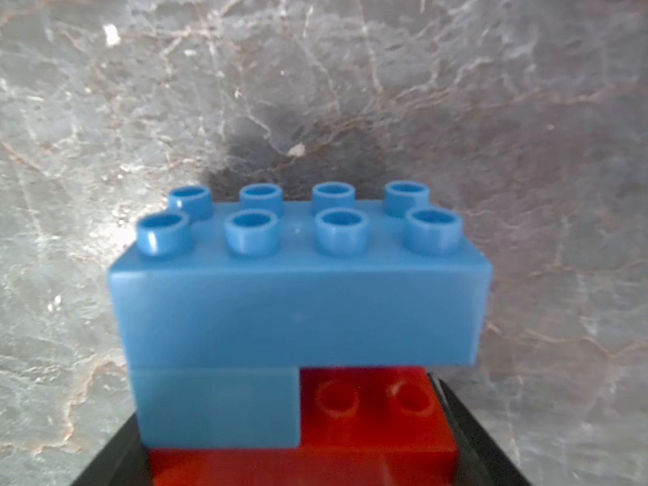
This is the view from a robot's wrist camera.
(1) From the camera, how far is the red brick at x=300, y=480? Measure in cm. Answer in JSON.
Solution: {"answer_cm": 7.2}
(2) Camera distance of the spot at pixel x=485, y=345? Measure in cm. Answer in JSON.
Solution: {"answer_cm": 10.4}
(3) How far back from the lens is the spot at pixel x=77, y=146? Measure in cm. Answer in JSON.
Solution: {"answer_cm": 8.8}
